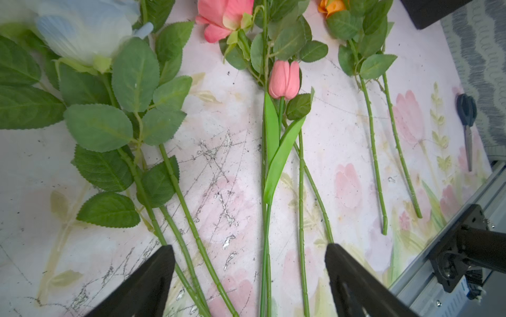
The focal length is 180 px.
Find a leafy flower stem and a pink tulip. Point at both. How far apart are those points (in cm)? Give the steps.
Leafy flower stem: at (174, 182), depth ≈ 18.6 cm
Pink tulip: at (285, 82), depth ≈ 20.4 cm
Offset in the image plane ≈ 15.9 cm
Depth offset = 20.4 - 18.6 = 1.8 cm
Straight-line distance = sqrt(offset in the image plane^2 + depth offset^2) = sqrt(15.9^2 + 1.8^2) = 16.0 cm
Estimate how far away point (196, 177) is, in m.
0.201
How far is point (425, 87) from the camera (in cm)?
38.2
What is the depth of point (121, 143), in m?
0.151
